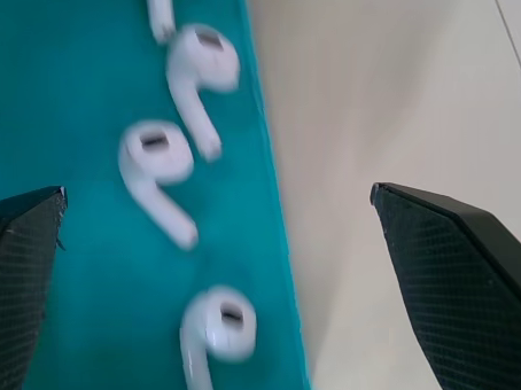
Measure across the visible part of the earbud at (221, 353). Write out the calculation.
Actual size: about 2.4 cm
Edges: (181, 353), (250, 353)
Size in pixels = 250 - 181 = 69 px
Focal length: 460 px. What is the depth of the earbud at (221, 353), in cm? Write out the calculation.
Depth = focal length * actual size / size in pixels = 460 * 2.4 / 69 = 16.0 cm
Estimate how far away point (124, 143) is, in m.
0.152
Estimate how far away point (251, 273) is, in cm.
17.2
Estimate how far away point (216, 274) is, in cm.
16.9
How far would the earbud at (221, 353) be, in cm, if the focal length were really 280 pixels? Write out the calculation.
Depth = focal length * actual size / size in pixels = 280 * 2.4 / 69 = 9.7 cm
